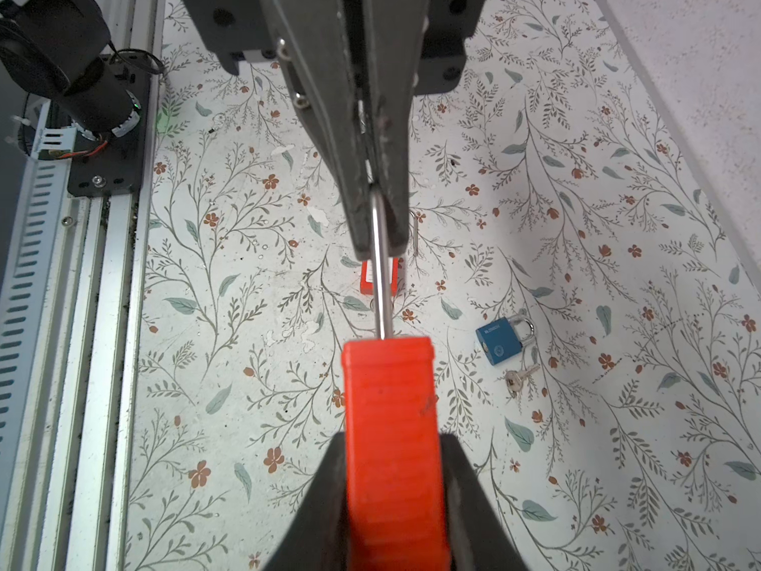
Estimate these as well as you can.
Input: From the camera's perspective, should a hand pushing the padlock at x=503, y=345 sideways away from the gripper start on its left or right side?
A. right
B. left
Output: B. left
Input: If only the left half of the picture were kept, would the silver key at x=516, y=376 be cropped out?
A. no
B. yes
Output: B. yes
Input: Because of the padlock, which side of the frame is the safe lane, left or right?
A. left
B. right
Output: A. left
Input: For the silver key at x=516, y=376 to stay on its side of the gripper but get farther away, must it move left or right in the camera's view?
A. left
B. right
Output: B. right
